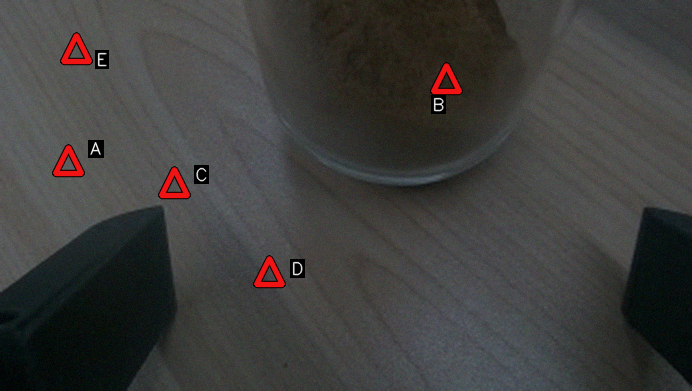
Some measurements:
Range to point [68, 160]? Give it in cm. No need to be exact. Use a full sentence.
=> Seen from the camera, point [68, 160] lies at a depth of 13 centimetres.
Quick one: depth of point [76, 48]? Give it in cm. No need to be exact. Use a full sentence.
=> Point [76, 48] sits 14 centimetres from the camera.
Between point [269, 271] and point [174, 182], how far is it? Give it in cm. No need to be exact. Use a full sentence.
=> Point [174, 182] and point [269, 271] sit about 4 centimetres from each other.
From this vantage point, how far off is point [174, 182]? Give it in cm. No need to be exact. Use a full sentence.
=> From where the picture was taken, point [174, 182] is about 12 centimetres away.
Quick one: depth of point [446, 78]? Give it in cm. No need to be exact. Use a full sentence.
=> Judging by eye, point [446, 78] is 9 centimetres from the camera.
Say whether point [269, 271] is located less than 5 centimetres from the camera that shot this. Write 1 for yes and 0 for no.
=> 0
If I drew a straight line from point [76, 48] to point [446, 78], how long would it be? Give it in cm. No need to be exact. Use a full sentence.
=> In the real scene, point [76, 48] and point [446, 78] are separated by 12 centimetres, point to point.
